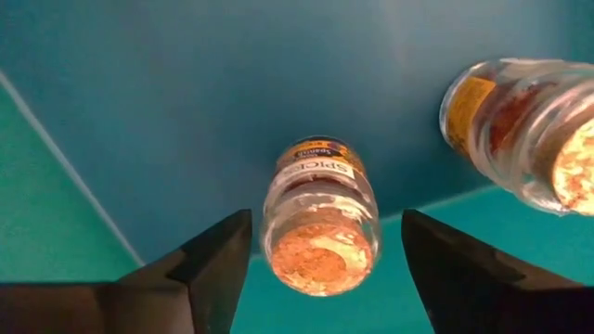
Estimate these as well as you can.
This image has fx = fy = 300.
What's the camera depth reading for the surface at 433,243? 3.3 inches
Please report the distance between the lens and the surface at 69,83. 5.2 inches
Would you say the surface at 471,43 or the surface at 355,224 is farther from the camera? the surface at 471,43
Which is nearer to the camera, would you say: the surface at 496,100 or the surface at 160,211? the surface at 496,100
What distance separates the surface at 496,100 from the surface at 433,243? 1.9 inches
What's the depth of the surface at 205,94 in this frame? 5.2 inches
